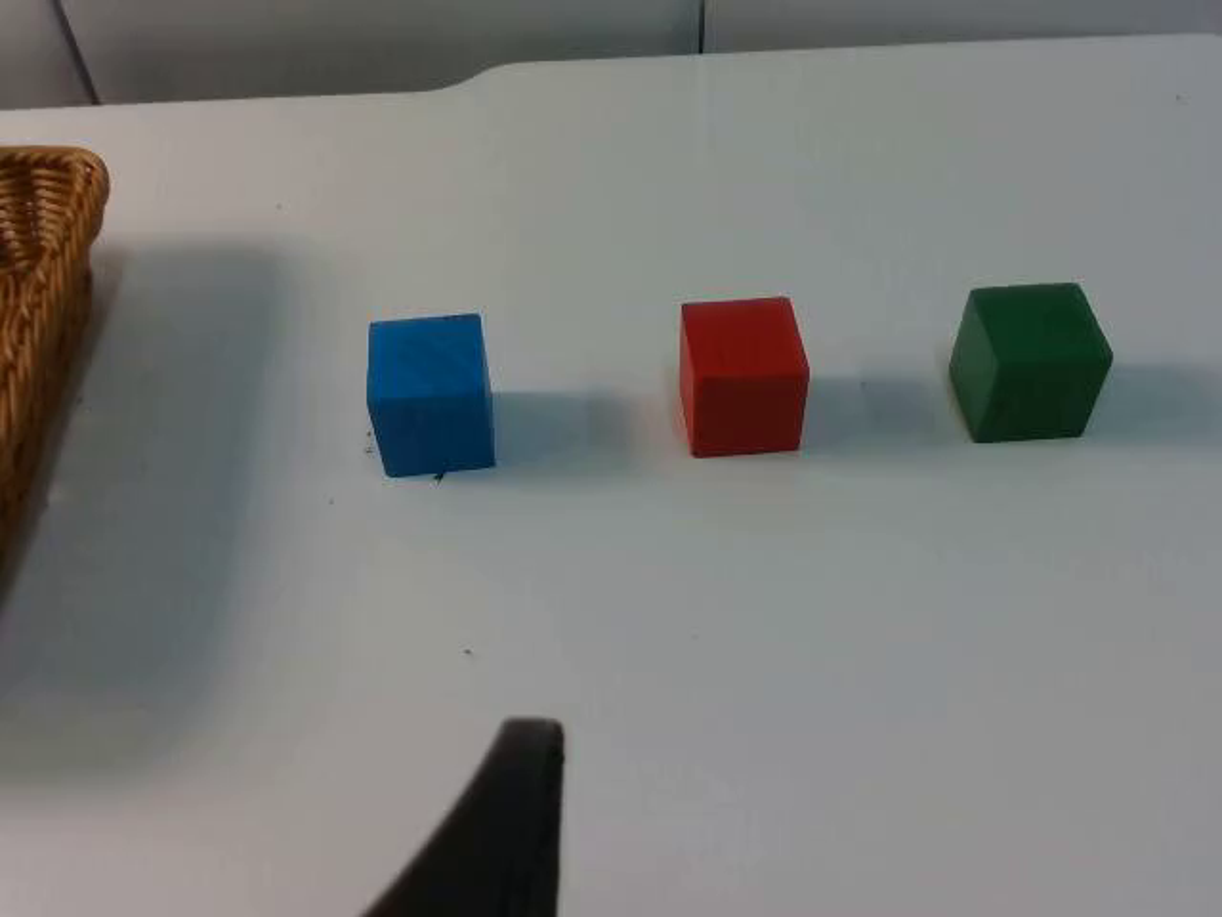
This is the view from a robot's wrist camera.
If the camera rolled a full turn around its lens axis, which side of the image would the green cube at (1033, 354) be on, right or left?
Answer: Right.
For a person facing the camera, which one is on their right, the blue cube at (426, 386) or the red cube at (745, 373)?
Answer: The blue cube.
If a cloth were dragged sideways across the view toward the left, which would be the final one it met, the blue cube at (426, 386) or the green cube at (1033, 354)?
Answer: The blue cube.
